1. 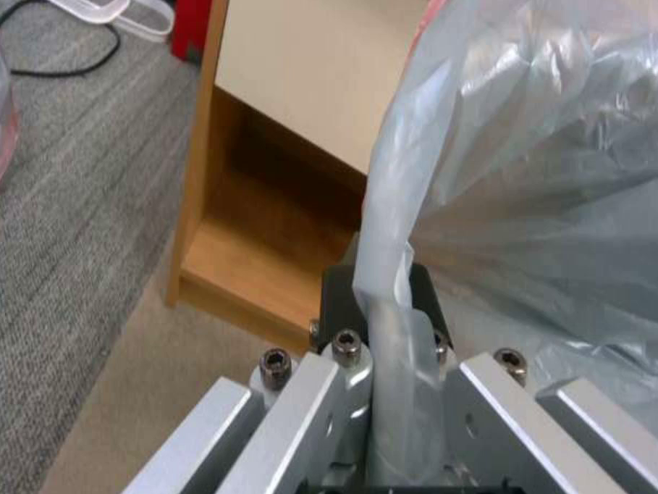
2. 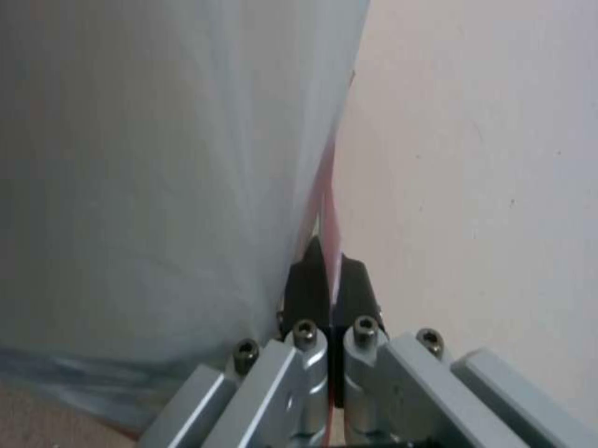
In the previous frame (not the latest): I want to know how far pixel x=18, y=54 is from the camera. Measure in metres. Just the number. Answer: 0.620
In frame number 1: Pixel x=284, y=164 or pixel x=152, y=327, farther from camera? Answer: pixel x=284, y=164
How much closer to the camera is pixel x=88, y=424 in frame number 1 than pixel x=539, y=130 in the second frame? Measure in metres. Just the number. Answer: 0.168
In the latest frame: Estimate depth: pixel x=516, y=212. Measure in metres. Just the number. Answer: 0.593
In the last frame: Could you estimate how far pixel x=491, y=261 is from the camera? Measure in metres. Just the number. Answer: 0.623
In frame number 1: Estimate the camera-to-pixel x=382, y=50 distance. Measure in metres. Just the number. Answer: 0.293
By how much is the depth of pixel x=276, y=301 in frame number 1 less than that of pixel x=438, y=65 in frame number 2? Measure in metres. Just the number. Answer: 0.077
